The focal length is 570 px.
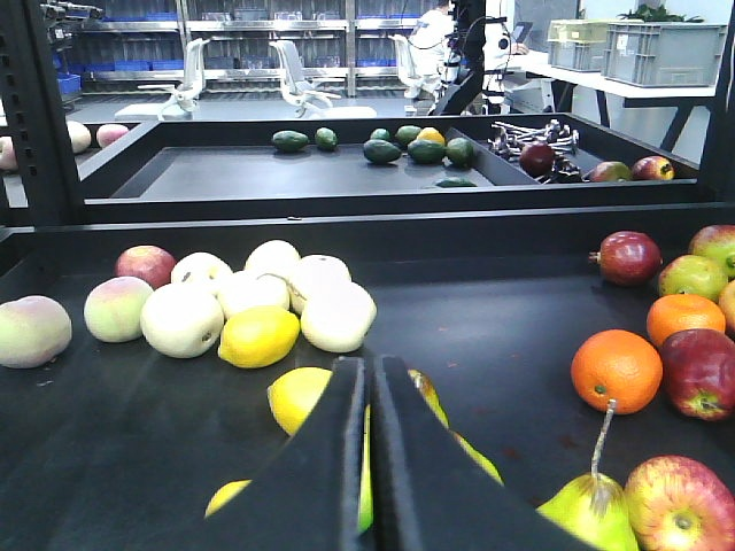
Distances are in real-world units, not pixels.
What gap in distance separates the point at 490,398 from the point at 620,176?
693mm

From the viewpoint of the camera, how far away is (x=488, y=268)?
0.863 m

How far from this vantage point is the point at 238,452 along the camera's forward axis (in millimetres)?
509

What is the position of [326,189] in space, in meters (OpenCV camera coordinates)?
(-0.083, -0.147, 1.226)

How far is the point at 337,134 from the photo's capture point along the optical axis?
5.310 feet

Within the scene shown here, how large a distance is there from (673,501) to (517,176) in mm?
858

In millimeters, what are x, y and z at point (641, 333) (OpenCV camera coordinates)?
(333, 91, 691)

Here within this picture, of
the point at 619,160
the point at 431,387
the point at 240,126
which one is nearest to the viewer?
the point at 431,387

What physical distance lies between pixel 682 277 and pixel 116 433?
2.182ft

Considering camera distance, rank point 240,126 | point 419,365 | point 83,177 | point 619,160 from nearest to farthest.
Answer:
point 419,365 < point 83,177 < point 619,160 < point 240,126

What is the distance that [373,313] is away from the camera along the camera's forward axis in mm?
643

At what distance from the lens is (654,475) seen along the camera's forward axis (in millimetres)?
398

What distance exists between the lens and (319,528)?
0.061 metres

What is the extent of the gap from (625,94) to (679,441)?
76.70 inches

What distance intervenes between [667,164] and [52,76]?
1066mm

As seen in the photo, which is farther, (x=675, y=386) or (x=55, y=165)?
(x=55, y=165)

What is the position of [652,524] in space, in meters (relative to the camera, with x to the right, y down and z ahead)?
(0.191, 0.177, 0.381)

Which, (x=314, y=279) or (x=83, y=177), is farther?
(x=83, y=177)

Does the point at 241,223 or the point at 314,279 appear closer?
the point at 314,279

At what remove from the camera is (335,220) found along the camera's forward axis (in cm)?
84.9

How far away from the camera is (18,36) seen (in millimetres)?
756

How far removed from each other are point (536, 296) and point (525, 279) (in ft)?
0.177

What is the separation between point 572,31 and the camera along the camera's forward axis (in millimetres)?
2752
